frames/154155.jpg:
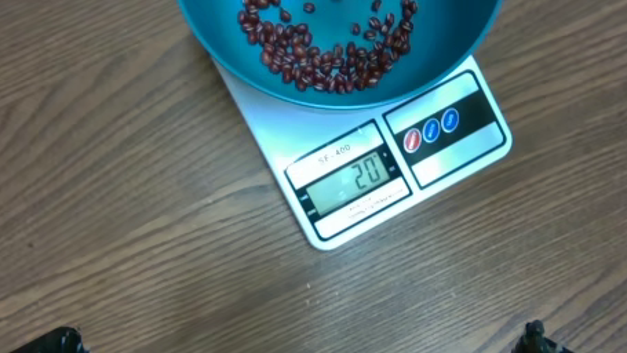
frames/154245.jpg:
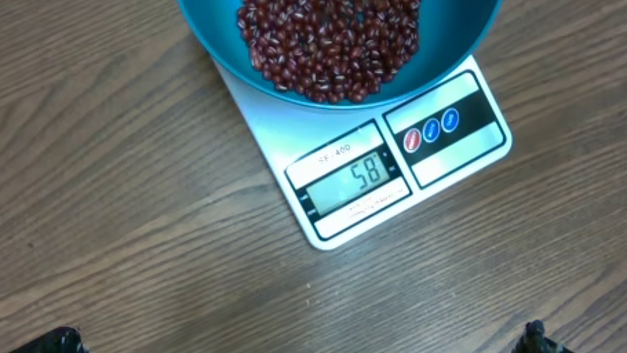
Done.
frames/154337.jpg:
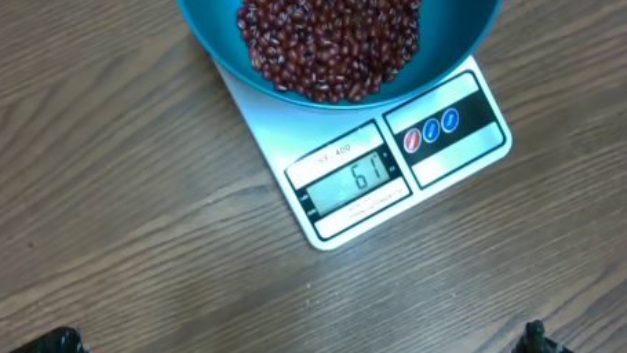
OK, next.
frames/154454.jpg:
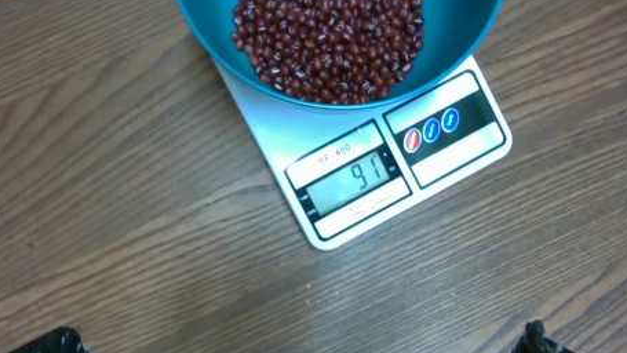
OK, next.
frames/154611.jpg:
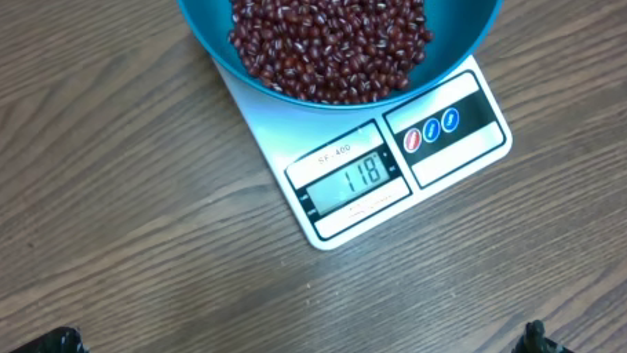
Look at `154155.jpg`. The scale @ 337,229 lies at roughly 28.9 centimetres from the camera.
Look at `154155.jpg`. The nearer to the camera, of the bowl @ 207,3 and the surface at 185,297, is the bowl @ 207,3.
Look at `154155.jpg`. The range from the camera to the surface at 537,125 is 31.9 centimetres.
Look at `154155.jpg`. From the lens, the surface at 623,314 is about 30.2 centimetres away.
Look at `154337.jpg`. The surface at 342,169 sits 29.1 centimetres from the camera.
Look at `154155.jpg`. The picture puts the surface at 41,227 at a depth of 29.9 centimetres.
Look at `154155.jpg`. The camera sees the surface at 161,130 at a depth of 31.0 centimetres.
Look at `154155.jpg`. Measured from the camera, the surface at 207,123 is 31.2 centimetres away.
